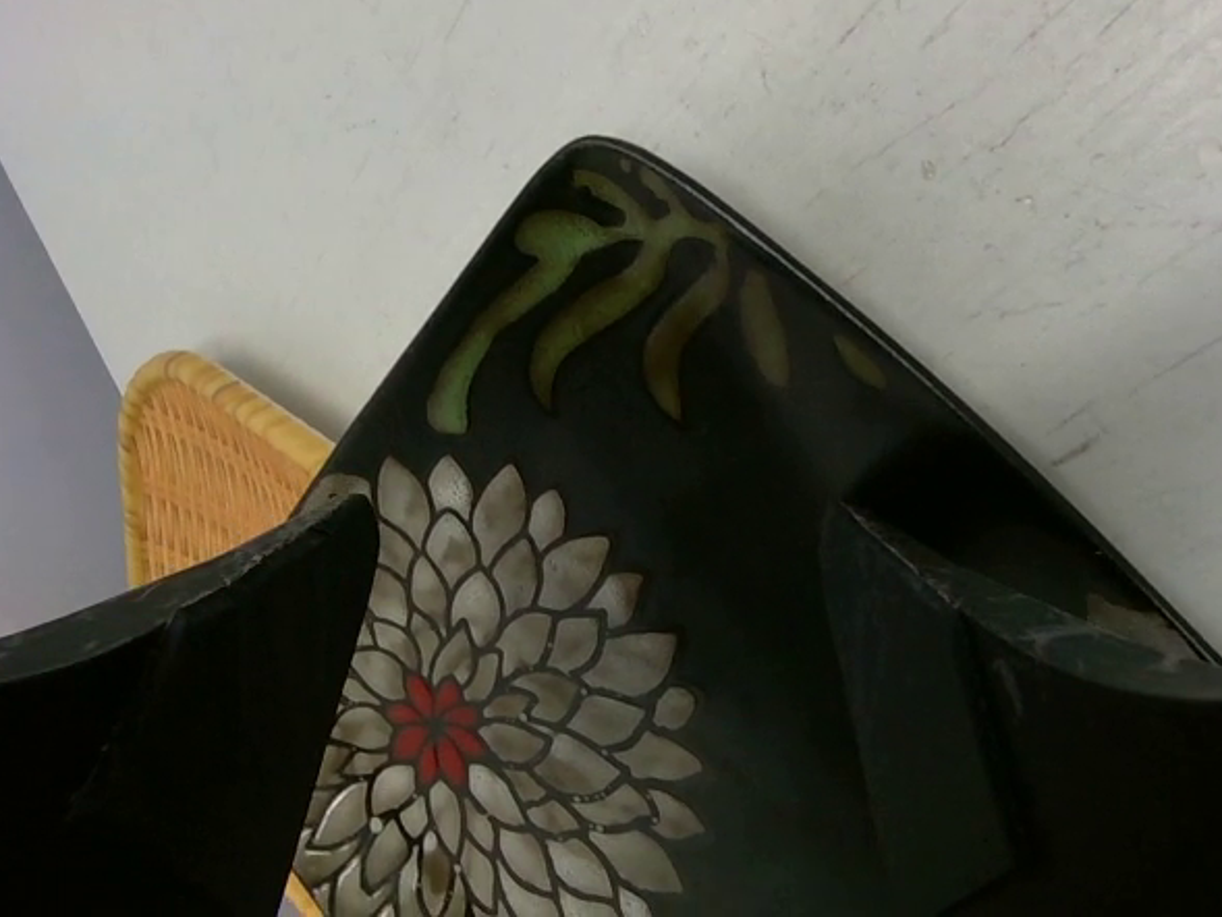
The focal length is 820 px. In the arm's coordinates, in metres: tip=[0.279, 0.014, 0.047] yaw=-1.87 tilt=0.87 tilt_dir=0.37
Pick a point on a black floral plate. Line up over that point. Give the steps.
Black floral plate: at (594, 720)
Spot straight below the gripper: (659, 489)
Error right in the image ≈ -0.013 m
Error up in the image ≈ -0.055 m
Image right, in the arm's axes = (cos(yaw), sin(yaw)) = (cos(-1.87), sin(-1.87)) = (-0.295, -0.956)
Image up, in the arm's axes = (-sin(yaw), cos(yaw)) = (0.956, -0.295)
Move = error right · image right + error up · image up = -0.013 · (-0.295, -0.956) + (-0.055) · (0.956, -0.295) = (-0.049, 0.029) m
New position = tip + move = (0.279, 0.014) + (-0.049, 0.029) = (0.230, 0.043) m
Length of the move = √((-0.049)² + 0.029²) = 0.057 m
Lined up before moving (within 0.02 m)? 0.057 ≥ 0.02, so no
